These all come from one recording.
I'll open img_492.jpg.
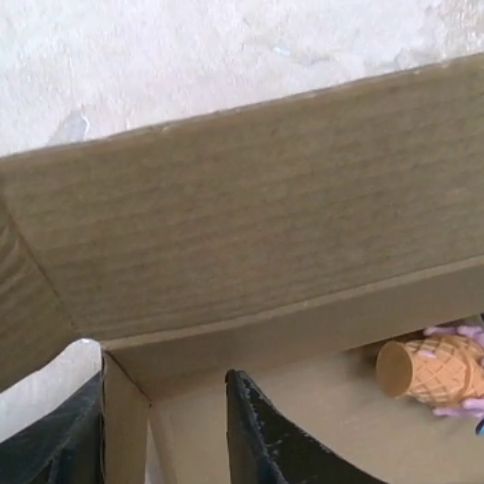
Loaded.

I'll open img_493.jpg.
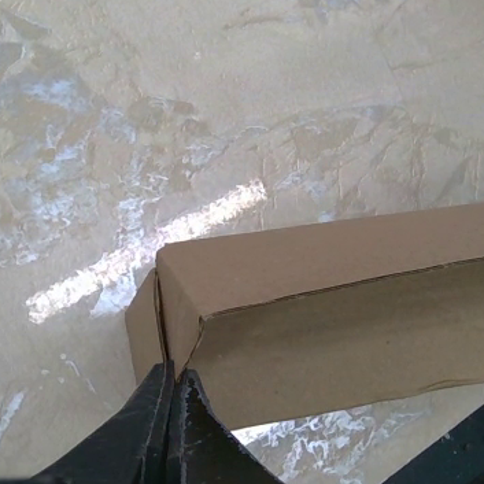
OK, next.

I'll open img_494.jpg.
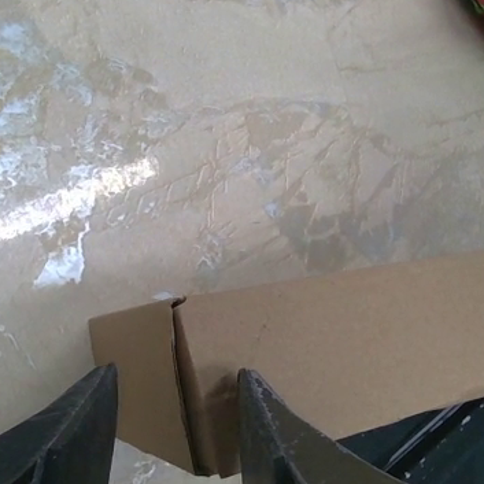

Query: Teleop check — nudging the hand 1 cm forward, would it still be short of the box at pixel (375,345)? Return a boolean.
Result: true
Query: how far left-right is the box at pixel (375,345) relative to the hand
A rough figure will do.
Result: 6 cm to the right
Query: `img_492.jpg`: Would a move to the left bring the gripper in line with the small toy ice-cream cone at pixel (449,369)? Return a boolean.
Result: false
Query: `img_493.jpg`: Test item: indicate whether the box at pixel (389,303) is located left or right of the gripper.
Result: right
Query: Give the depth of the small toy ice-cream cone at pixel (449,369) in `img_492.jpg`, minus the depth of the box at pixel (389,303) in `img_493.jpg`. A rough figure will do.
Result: 3 cm
